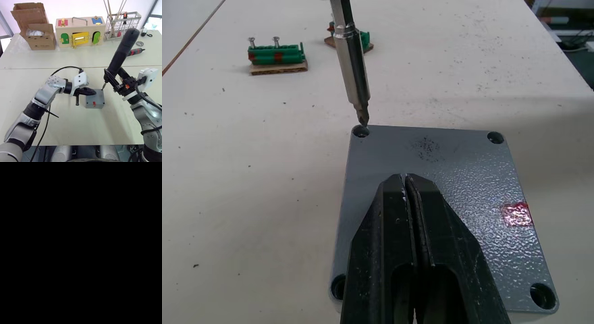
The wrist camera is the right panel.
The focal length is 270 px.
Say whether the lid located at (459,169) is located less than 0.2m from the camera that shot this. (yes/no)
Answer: yes
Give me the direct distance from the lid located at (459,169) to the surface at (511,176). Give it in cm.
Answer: approximately 2.2cm
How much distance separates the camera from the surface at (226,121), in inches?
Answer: approximately 7.6in
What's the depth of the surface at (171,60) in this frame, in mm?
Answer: approximately 240mm
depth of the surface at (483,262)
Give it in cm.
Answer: approximately 6.4cm
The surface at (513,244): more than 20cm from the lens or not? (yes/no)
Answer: no
